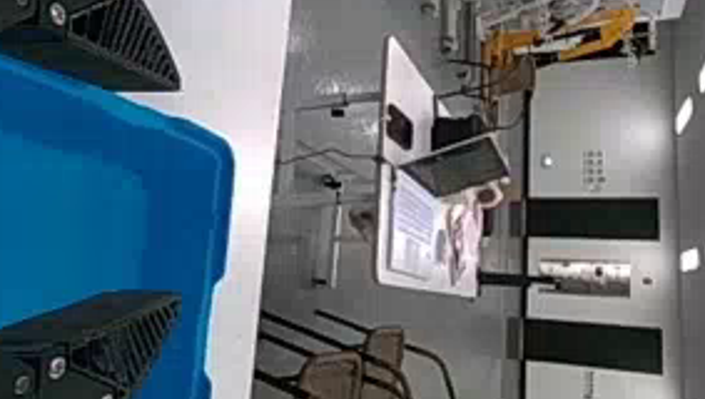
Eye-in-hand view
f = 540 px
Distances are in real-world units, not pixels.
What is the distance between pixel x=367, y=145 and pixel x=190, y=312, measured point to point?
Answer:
2.55 m
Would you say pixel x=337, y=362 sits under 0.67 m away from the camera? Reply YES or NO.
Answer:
NO
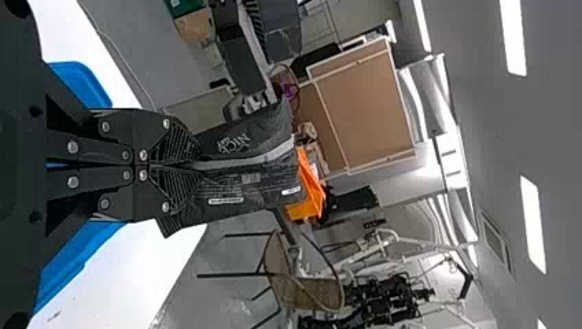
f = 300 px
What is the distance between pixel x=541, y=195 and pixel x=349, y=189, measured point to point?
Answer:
2.97 m
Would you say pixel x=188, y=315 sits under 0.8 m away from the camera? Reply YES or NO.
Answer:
NO
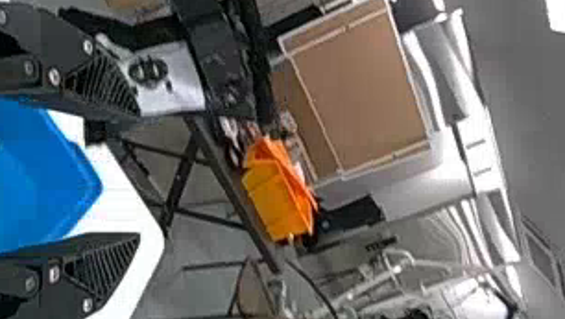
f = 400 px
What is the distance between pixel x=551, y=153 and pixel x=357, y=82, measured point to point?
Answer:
1.89 m
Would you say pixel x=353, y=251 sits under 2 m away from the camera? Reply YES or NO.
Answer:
NO
